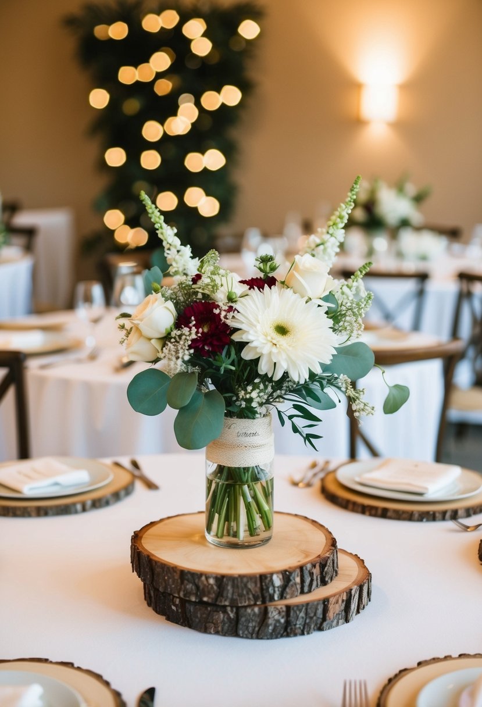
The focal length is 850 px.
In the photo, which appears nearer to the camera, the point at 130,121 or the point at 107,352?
the point at 107,352

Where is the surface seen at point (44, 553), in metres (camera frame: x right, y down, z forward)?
(-0.32, 0.32, 1.37)

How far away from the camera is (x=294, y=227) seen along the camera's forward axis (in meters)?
6.21

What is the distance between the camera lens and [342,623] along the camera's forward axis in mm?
1133

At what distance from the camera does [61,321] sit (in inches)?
135

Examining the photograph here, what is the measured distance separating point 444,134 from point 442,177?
39 cm

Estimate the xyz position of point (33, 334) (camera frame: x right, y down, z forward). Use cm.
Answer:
(-75, -7, 306)

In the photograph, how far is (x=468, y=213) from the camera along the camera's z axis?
310 inches

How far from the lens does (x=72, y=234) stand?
876 centimetres

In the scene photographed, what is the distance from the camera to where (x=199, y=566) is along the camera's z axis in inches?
44.0

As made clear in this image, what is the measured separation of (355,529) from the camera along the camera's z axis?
148 cm

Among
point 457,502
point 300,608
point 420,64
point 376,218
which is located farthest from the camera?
point 420,64

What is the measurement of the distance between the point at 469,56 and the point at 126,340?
23.8 ft

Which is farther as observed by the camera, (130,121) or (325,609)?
(130,121)

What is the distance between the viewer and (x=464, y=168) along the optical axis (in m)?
7.80

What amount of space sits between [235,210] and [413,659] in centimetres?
769

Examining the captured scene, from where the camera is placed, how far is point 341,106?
319 inches

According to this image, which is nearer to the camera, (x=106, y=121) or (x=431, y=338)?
(x=431, y=338)

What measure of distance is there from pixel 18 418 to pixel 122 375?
0.35m

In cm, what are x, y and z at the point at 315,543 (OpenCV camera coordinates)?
(11, 27, 121)

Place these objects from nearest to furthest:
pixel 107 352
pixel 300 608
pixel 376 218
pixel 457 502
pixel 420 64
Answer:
pixel 300 608, pixel 457 502, pixel 107 352, pixel 376 218, pixel 420 64

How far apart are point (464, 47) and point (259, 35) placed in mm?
1885

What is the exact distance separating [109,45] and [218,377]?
7342 millimetres
